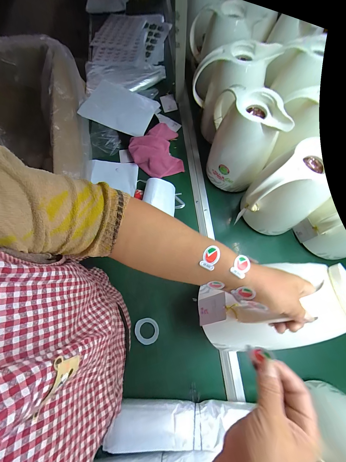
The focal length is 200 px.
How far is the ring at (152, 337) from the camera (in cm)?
47.8
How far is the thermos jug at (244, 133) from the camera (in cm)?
51.1
